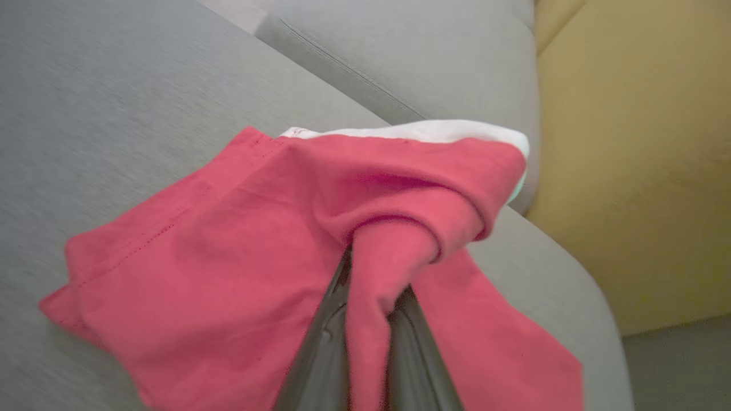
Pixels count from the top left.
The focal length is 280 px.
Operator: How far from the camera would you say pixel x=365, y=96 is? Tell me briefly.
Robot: From the viewpoint of this photo, pixel x=365, y=96 is 0.431 m away.
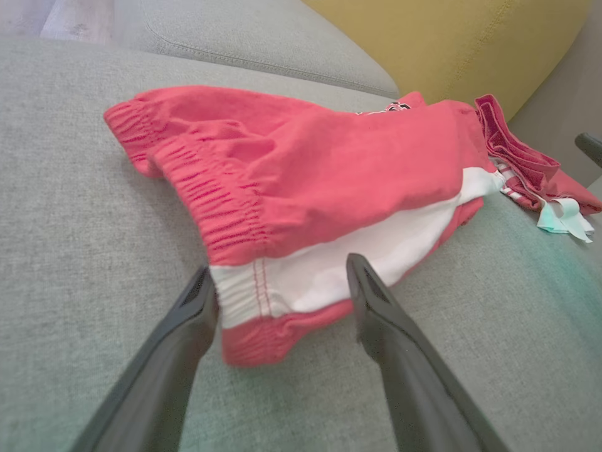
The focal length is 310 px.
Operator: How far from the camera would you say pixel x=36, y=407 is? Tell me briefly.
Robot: From the viewpoint of this photo, pixel x=36, y=407 is 0.083 m away.
